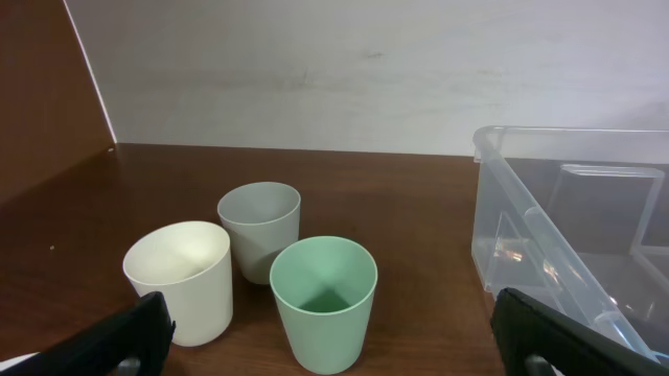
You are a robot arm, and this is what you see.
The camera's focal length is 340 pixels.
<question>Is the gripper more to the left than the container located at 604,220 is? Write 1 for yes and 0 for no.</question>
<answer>1</answer>
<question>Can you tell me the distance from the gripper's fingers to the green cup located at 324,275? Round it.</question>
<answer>I estimate 8 inches.</answer>
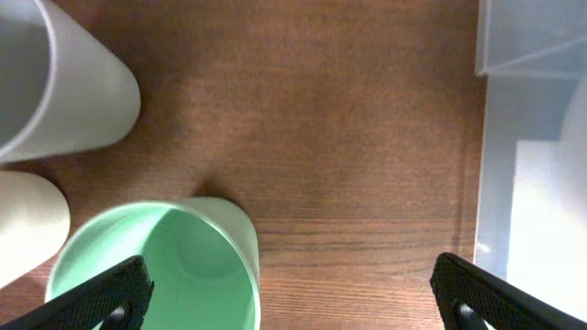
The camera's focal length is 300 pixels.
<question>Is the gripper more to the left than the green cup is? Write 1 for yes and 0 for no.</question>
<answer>0</answer>
